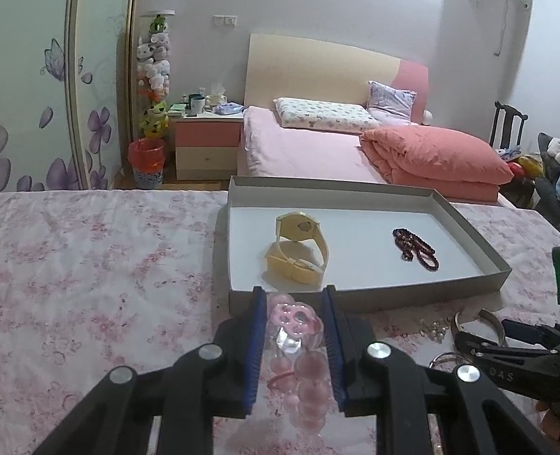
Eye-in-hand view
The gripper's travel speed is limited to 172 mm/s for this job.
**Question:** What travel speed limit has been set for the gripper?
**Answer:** 172 mm/s

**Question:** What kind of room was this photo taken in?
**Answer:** It was taken in a bedroom.

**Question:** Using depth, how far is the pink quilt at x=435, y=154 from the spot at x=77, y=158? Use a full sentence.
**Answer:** The Euclidean distance from the pink quilt at x=435, y=154 to the spot at x=77, y=158 measures 170.6 cm.

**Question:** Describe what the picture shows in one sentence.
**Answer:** A black gripper holds a strand of pale pink beads in front of a tray containing a yellowish curved object and a dark beaded loop, with a bed in the background.

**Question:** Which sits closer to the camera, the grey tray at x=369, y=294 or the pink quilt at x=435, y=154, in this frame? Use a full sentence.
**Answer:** The grey tray at x=369, y=294 and the pink quilt at x=435, y=154 differ in depth, and the closer of them is the grey tray.

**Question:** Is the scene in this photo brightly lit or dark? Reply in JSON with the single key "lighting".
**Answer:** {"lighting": "brightly lit"}

